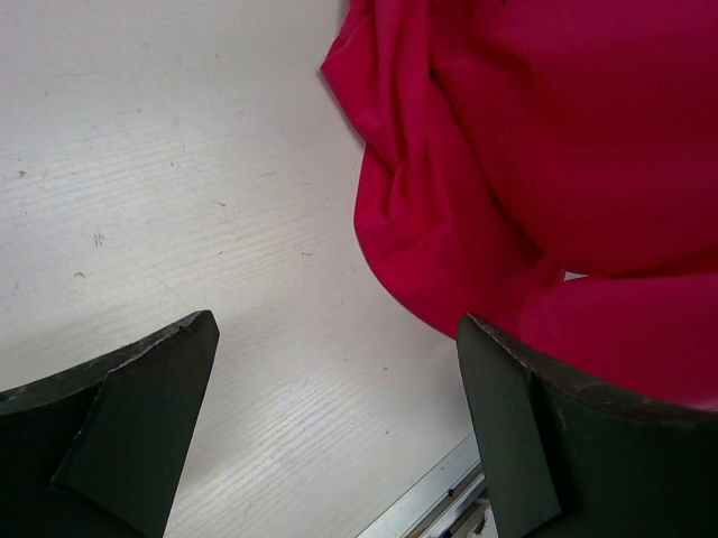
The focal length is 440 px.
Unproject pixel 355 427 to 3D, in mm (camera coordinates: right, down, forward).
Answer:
(3, 91, 259)

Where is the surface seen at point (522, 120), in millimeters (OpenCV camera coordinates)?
(110, -98, 281)

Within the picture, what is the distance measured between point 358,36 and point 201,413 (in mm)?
276

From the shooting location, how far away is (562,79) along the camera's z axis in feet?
0.82

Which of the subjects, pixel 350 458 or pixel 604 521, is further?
pixel 350 458

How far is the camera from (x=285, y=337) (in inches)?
9.93

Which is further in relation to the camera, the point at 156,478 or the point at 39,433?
the point at 156,478

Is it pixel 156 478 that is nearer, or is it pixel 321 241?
pixel 156 478

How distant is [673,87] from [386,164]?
167 mm

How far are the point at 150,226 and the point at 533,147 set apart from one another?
0.23 meters

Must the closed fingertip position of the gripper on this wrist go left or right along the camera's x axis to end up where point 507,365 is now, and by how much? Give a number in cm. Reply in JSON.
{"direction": "right", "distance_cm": 4.1}

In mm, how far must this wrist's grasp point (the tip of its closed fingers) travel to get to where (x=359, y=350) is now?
128

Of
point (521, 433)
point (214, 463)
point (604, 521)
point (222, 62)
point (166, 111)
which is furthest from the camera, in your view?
point (222, 62)

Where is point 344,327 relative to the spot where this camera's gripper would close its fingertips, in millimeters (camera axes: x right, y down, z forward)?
(2, 17, 122)

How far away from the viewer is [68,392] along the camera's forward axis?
79 millimetres

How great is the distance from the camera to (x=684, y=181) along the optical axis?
22.9 cm

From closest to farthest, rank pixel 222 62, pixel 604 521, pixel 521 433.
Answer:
pixel 604 521
pixel 521 433
pixel 222 62

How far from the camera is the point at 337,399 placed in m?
0.26

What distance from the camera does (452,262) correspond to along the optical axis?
1.004 ft

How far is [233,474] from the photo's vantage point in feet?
0.73

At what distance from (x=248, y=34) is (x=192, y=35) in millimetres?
38

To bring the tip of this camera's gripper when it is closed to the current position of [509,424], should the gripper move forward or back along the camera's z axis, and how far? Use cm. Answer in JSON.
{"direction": "back", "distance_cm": 5.0}

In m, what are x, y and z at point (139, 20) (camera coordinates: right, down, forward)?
(-0.125, -0.149, 0.257)

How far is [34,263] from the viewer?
0.666 ft

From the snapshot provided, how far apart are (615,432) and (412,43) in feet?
1.04

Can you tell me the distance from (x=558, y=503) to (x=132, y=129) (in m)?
0.26

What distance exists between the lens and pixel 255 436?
0.23 metres
